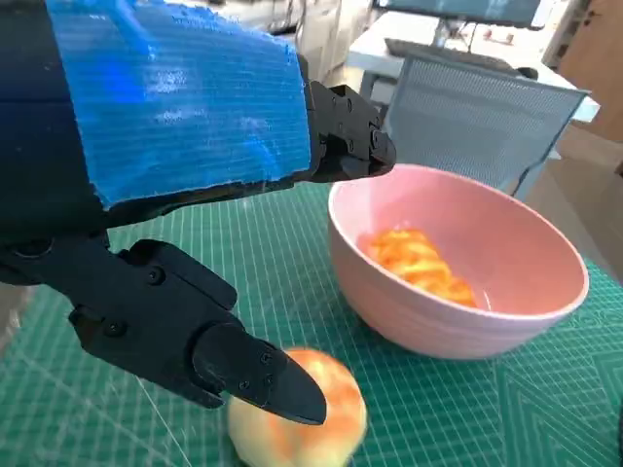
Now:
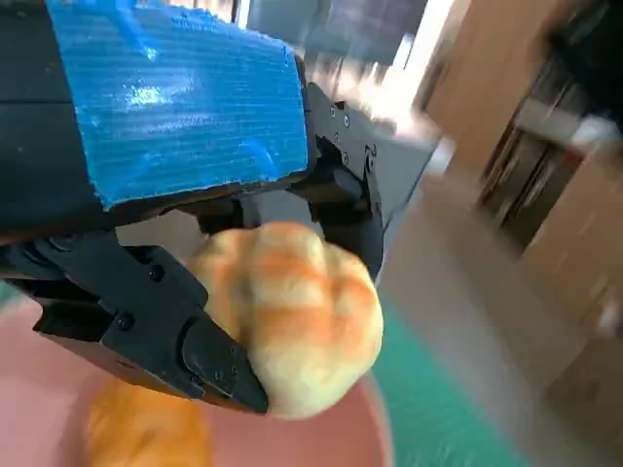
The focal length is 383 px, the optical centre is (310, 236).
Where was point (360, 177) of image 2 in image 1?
on the gripper
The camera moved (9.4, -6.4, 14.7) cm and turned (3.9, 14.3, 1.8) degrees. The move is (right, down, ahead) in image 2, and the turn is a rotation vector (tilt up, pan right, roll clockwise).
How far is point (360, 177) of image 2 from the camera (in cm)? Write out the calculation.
Same point in image 1: it moves with the camera, so can't triangulate
Depth by eye ≈ 13.3 cm
